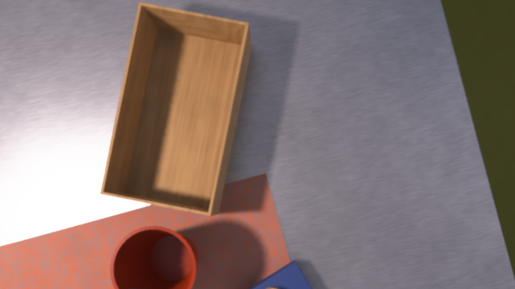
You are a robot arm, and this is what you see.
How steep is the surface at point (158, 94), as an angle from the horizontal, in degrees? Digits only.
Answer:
0
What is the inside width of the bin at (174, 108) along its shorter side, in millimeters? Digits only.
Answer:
98
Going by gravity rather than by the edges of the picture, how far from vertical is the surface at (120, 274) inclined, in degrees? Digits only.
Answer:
8
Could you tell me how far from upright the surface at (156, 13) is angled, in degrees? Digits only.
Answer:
0
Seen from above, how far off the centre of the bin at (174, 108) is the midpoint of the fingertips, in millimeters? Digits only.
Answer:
150
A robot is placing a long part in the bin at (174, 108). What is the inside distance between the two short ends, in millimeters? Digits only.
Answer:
176
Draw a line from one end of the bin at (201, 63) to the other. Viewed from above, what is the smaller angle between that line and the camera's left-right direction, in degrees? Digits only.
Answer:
79
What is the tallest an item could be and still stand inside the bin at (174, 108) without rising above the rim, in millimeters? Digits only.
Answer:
60
